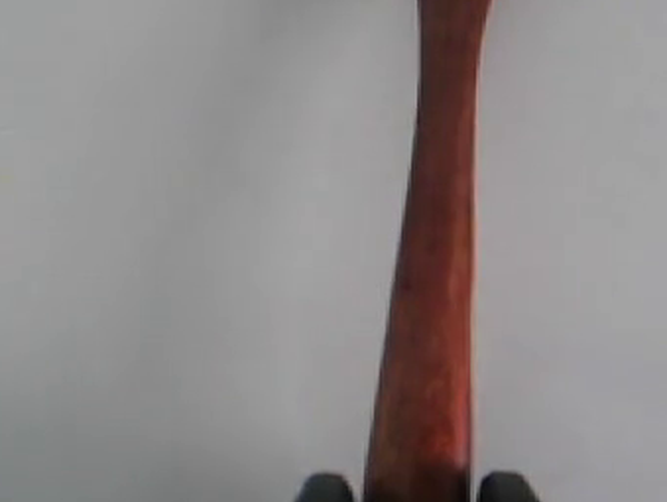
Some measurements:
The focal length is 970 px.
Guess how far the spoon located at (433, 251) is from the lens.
The camera is 11.2 cm from the spoon located at (433, 251).
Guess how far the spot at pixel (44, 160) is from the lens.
The camera is 15.8 cm from the spot at pixel (44, 160).
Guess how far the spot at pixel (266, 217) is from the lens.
The camera is 15.1 cm from the spot at pixel (266, 217).
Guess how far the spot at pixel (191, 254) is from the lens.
The camera is 15.1 cm from the spot at pixel (191, 254).
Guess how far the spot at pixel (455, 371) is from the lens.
The camera is 10.7 cm from the spot at pixel (455, 371).
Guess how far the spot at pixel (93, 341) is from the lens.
The camera is 15.0 cm from the spot at pixel (93, 341).
